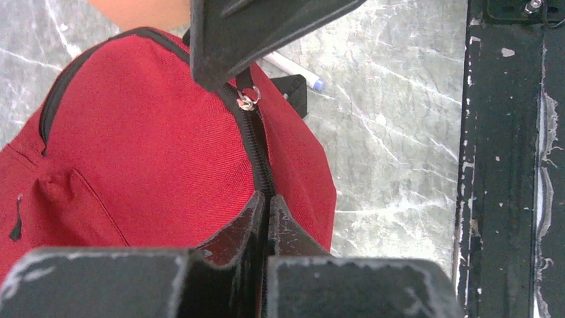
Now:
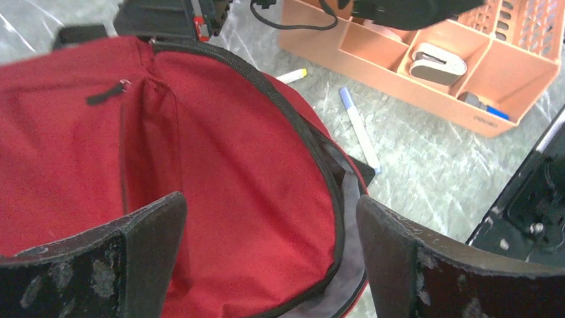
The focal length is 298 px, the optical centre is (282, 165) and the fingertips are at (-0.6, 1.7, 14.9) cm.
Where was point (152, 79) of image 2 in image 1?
[43, 174]
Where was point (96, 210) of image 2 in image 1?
out of view
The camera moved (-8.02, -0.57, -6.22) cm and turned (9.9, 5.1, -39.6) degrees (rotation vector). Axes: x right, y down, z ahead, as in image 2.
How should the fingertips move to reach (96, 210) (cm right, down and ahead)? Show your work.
In image 1: out of view, so can't triangulate
Depth by eye ≈ 26.8 cm
Right of the camera ≈ -16.9 cm
Down from the camera ≈ 4.1 cm
Offset = (right, down, depth) - fingertips = (-16.9, 4.1, 26.8) - (-0.6, 1.7, 14.9) = (-16.3, 2.4, 11.9) cm
Is that point where the fingertips would close? no
